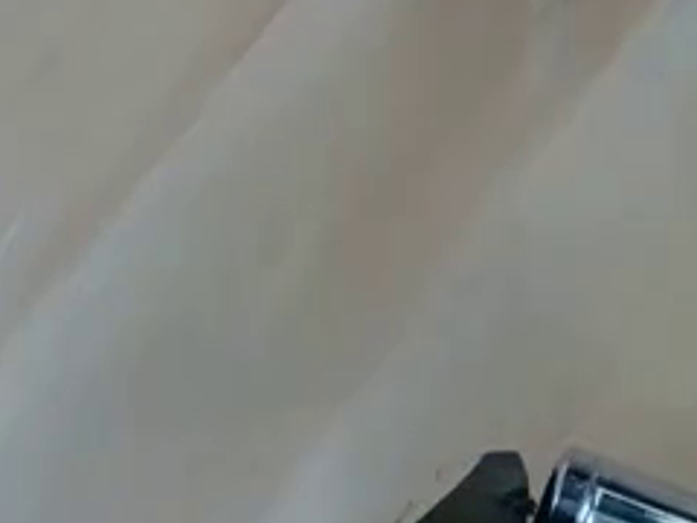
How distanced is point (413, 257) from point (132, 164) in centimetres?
4.3

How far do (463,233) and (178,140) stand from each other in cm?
4.3

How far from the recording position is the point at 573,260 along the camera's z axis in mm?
140

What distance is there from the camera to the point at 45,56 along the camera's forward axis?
152 mm

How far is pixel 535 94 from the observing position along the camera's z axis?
14.3cm

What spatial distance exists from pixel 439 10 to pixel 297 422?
0.214 ft

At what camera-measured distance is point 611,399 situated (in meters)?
0.138

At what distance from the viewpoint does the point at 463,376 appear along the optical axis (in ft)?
0.464

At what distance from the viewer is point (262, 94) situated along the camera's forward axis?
0.148 m

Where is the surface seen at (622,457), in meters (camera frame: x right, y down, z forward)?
(0.041, 0.030, 0.137)

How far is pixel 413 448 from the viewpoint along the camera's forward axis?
5.58 inches

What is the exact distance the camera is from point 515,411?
14.0 cm

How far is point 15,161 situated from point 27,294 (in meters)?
0.019

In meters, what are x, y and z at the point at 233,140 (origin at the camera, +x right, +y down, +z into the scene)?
(-0.016, -0.017, 0.148)

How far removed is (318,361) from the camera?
0.144m

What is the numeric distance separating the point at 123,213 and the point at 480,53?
0.188 feet

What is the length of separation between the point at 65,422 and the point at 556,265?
2.96 inches

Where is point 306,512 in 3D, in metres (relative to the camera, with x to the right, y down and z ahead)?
(-0.006, 0.037, 0.143)
